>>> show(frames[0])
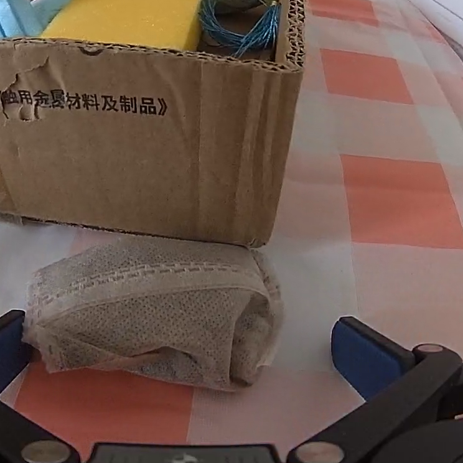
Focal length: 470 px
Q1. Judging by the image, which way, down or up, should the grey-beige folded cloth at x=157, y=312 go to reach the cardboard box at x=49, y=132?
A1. up

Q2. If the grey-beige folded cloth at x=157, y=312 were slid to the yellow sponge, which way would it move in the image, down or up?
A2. up

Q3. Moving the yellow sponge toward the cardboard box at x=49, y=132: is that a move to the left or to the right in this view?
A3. left

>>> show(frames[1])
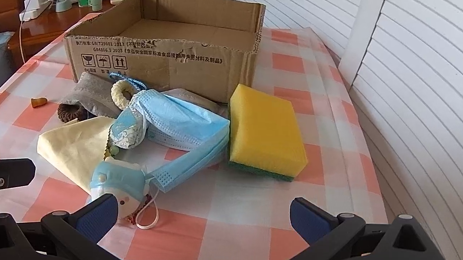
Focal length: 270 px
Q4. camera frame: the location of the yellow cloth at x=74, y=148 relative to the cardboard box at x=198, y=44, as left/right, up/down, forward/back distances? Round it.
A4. 12 centimeters left, 11 centimeters down, 3 centimeters back

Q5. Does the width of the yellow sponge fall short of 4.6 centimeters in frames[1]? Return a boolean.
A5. false

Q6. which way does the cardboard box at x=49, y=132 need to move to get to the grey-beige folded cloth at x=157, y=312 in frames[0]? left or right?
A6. right

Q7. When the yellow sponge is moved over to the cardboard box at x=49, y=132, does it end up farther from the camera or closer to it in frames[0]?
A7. closer

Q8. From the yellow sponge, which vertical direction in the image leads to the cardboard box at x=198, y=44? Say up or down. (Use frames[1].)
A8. up

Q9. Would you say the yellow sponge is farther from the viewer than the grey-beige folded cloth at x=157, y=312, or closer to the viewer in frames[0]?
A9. farther

